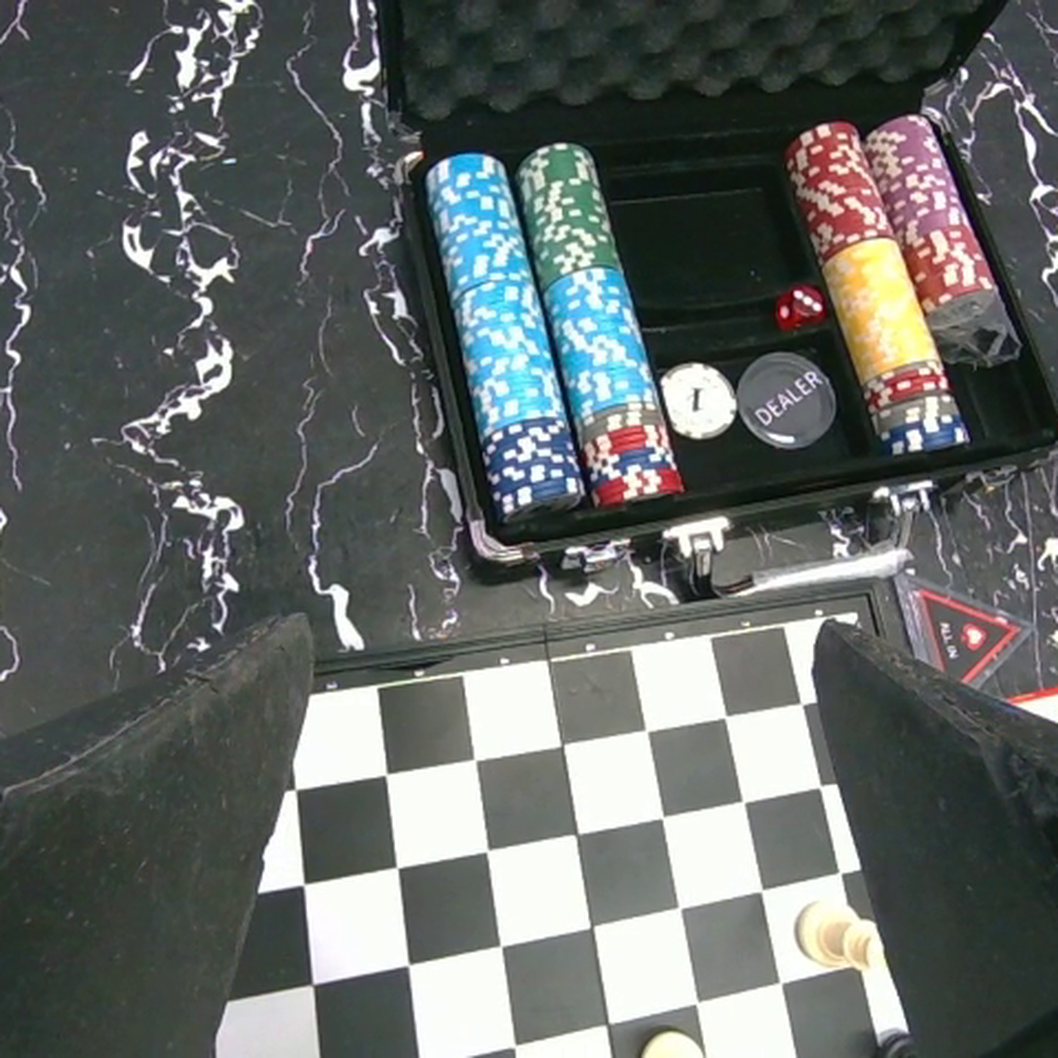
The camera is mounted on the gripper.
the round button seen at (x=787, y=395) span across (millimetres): 49
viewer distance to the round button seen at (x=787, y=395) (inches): 16.9
